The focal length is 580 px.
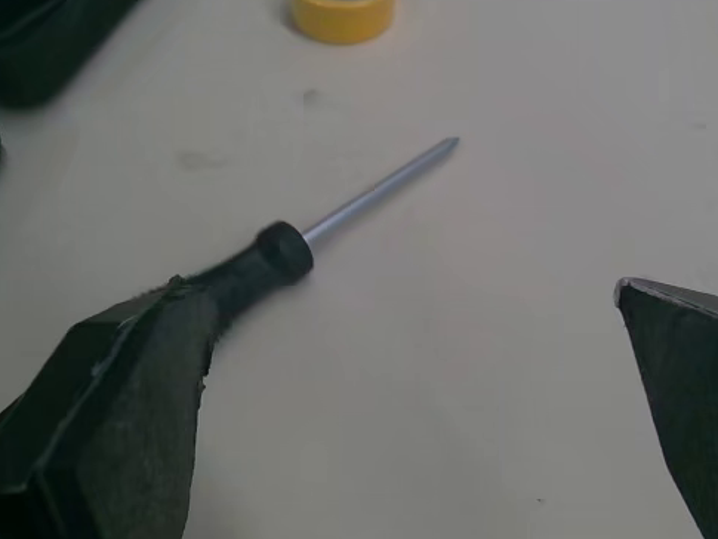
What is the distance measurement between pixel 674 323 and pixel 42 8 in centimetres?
24.5

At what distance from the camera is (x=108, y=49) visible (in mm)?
261

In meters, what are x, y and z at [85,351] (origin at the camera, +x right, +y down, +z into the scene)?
(-0.031, 0.009, 0.066)

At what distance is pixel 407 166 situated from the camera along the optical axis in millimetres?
222

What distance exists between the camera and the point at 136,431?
66mm

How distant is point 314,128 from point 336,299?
0.080m

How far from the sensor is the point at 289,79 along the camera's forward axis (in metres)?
0.252

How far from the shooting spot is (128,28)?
267mm

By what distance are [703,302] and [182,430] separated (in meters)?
0.074

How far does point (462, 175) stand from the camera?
223 mm

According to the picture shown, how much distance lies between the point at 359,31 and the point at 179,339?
211 millimetres

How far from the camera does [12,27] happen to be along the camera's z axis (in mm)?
220

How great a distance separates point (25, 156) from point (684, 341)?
240 mm

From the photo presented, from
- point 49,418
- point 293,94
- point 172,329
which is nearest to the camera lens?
point 49,418

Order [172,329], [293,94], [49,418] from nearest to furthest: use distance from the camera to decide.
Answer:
[49,418]
[172,329]
[293,94]

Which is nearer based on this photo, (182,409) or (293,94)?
(182,409)

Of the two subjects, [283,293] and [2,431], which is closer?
[2,431]

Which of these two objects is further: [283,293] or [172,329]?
[283,293]

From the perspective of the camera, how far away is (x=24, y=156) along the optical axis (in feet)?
0.758

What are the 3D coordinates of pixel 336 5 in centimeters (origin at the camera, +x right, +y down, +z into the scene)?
(-1.0, -11.4, 24.8)

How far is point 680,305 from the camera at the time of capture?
80mm

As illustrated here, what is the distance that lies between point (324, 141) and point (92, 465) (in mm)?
189

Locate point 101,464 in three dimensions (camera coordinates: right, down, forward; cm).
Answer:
(-2.6, 2.0, 5.9)
